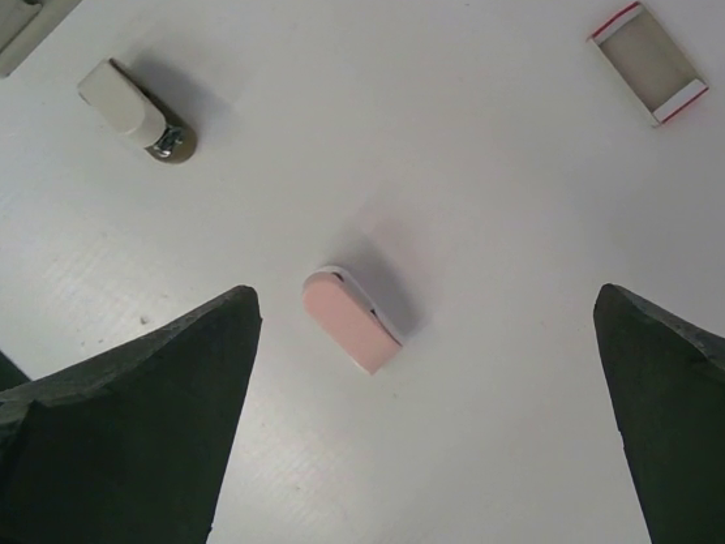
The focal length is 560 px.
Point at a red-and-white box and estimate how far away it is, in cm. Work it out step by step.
Location: (648, 60)
Opposite edges: (614, 17), (683, 108)
Size in pixels = sqrt((683 - 614)^2 + (108 - 17)^2) = 114 px
Actual size: about 6.8 cm
Distance = focal length * actual size / size in pixels = 560 * 6.8 / 114 = 33.4 cm
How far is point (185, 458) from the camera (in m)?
0.104
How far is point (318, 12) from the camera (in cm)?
33.5
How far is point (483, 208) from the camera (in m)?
0.332
